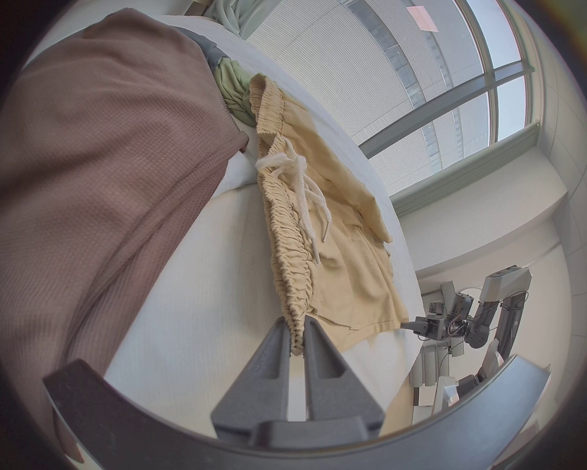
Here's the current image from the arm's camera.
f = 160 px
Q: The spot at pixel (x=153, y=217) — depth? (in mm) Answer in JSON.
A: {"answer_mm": 72}
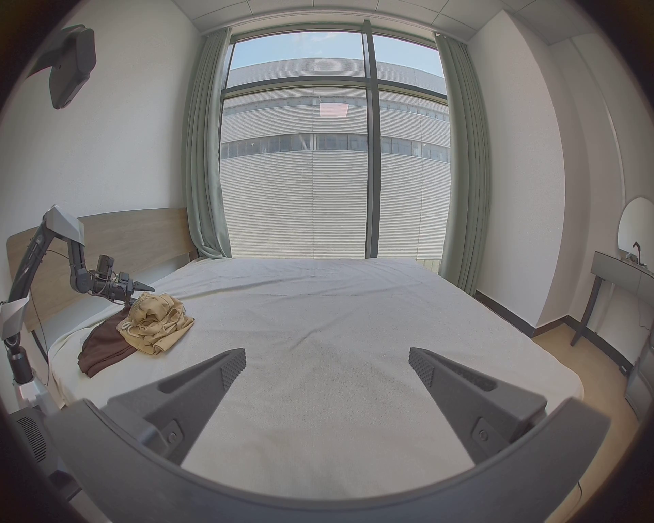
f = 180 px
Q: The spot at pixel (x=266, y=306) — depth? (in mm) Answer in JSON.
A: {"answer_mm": 702}
